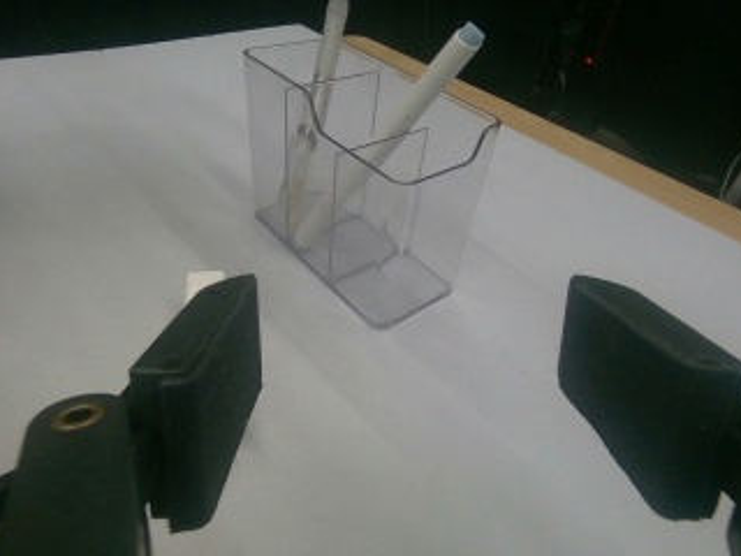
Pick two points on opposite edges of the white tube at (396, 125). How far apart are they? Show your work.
Real size ≈ 14.0 cm
Endpoints: (298, 245), (476, 29)
Size in pixels = √((476 - 298)² + (245 - 29)²) = 280 px
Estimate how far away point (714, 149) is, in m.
1.659
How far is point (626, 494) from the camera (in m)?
0.202
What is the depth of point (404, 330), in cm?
26.1
